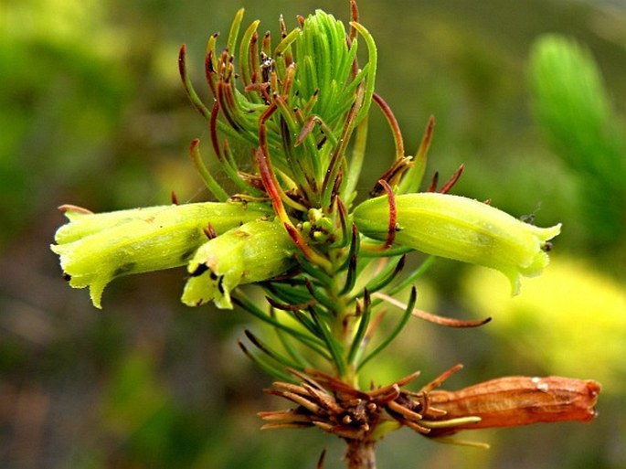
Along the viewing direction, how far away is the flower tube at pixel x=140, y=239, in metres? -> 0.106m
Along the viewing direction, how far away is the spot at pixel x=90, y=274, in metres? -> 0.108m
Along the viewing direction, how far away is the spot at pixel x=317, y=173, in metres? -> 0.111m
Along the viewing direction, how far away is the spot at pixel x=528, y=250, in metres? -> 0.105m
